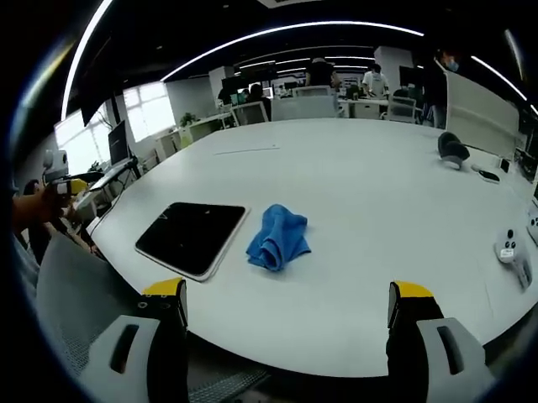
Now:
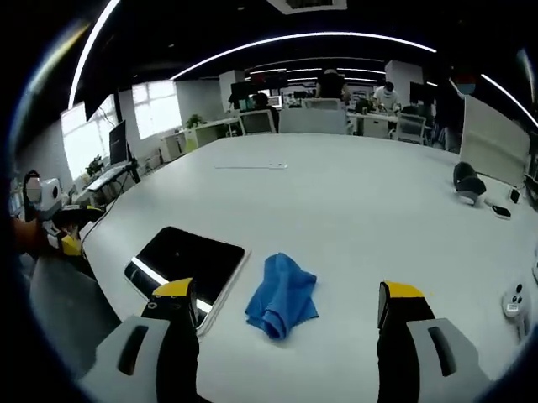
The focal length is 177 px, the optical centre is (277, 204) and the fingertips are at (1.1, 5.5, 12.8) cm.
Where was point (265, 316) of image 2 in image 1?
[263, 246]
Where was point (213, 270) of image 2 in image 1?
[216, 228]
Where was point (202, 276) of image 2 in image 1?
[206, 235]
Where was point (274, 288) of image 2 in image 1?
[270, 228]
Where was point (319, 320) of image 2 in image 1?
[313, 256]
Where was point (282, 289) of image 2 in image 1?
[277, 227]
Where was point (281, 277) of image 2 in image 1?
[276, 219]
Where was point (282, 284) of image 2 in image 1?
[277, 223]
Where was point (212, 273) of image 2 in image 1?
[215, 230]
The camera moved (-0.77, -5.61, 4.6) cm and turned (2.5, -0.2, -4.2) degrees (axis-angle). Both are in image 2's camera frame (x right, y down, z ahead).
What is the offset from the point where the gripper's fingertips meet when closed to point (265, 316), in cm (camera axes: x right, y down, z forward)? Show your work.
In image 1: (263, 246)
Lens distortion: too large to triangulate
Estimated depth ≈ 14.9 cm
Right of the camera ≈ -1.2 cm
Down from the camera ≈ 11.1 cm
Offset = (right, down, depth) - fingertips = (-1.2, 11.1, 14.9) - (1.1, 5.5, 12.8) = (-2.3, 5.6, 2.1) cm
Would closing now pinch that exact spot? no
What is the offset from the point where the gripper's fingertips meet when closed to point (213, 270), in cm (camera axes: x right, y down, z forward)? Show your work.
In image 1: (216, 228)
Lens distortion: too large to triangulate
Estimated depth ≈ 24.0 cm
Right of the camera ≈ -9.7 cm
Down from the camera ≈ 10.0 cm
Offset = (right, down, depth) - fingertips = (-9.7, 10.0, 24.0) - (1.1, 5.5, 12.8) = (-10.8, 4.5, 11.2) cm
Would closing now pinch that exact spot? no
